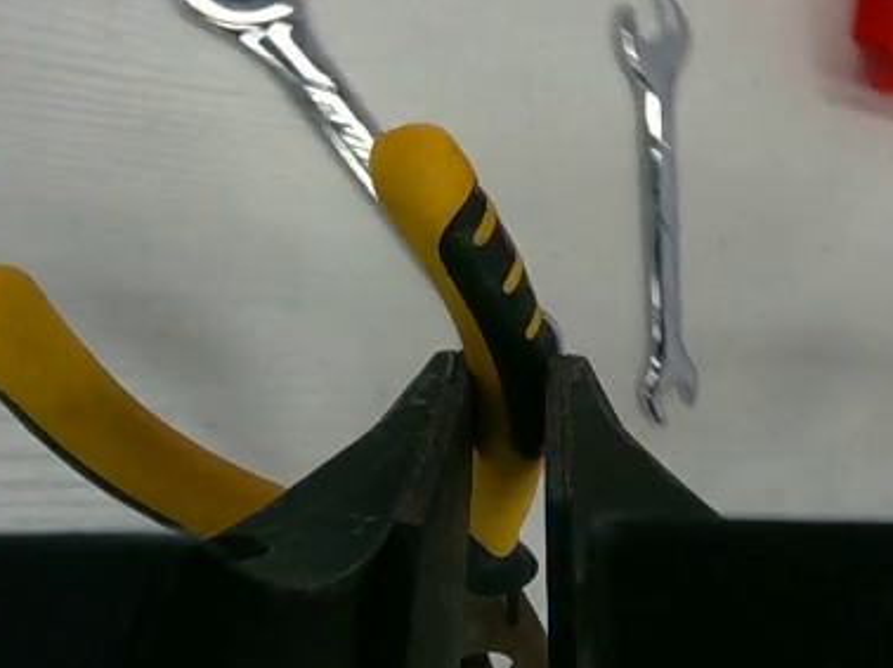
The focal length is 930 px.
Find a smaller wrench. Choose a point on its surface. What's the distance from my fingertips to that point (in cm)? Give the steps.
Where the fingertips would meet: at (508, 376), depth ≈ 14.9 cm
Smaller wrench: at (650, 60), depth ≈ 32.2 cm
Ahead = object depth − fingertip depth = 32.2 − 14.9 = 17.3 cm
Right of the fingertips ≈ 4.3 cm
Down from the fingertips ≈ -9.1 cm
Total distance = √(ahead² + right² + down²) = √(17.3² + 4.3² + (-9.1)²) = 20.0 cm
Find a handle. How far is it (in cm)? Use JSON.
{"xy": [431, 192], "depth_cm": 11.9}
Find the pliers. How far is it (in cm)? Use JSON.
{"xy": [10, 338], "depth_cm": 12.7}
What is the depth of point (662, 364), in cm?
33.6
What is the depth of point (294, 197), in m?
0.252
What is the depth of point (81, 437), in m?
0.136
